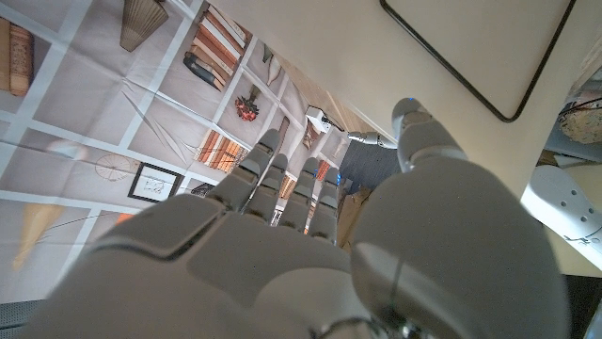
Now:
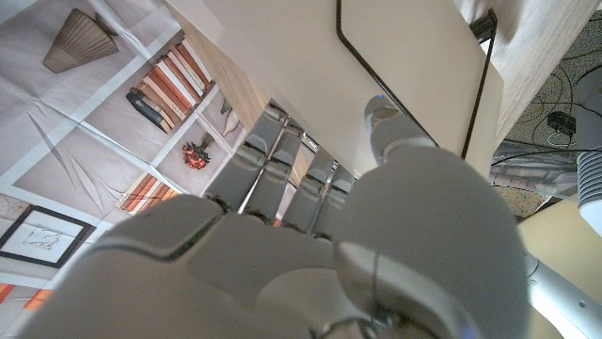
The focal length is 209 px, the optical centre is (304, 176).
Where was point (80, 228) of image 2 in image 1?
[174, 177]
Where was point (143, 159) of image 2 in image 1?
[206, 118]
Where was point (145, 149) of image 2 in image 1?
[206, 108]
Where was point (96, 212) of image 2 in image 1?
[182, 164]
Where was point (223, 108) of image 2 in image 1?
[264, 56]
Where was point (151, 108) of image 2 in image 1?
[204, 69]
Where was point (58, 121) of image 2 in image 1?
[142, 94]
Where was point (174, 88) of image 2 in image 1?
[219, 44]
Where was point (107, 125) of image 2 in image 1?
[175, 91]
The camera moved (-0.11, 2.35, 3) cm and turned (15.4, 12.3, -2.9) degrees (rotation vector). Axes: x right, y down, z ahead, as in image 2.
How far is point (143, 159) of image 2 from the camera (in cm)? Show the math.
Same point in image 1: (206, 118)
Lens distortion: small
Corrected for the turn = (206, 118) rotated by (-15.4, -12.3, 2.9) degrees = (152, 166)
Disparity in x = 152 - 143 = 9 px, too small to triangulate
Estimated depth: about 54.1 cm
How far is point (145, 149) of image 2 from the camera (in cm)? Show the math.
Same point in image 1: (206, 108)
Lens distortion: small
Corrected for the turn = (206, 108) rotated by (-15.4, -12.3, 2.9) degrees = (154, 155)
Disparity in x = 154 - 145 = 9 px, too small to triangulate
Estimated depth: about 54.1 cm
